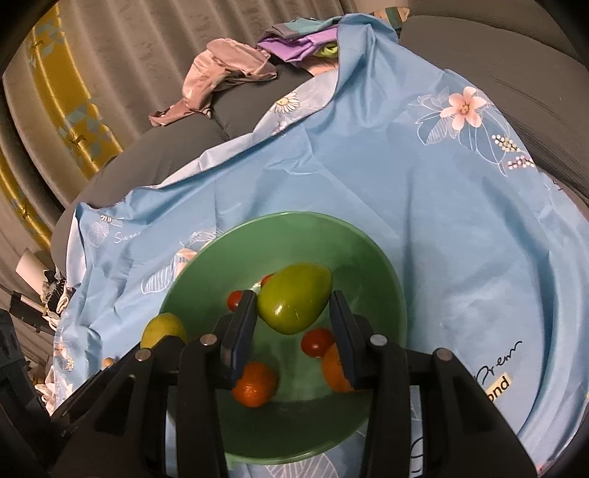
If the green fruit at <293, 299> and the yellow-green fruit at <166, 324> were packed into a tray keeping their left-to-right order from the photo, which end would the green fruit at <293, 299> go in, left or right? Right
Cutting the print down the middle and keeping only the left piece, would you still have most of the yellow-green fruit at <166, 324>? Yes
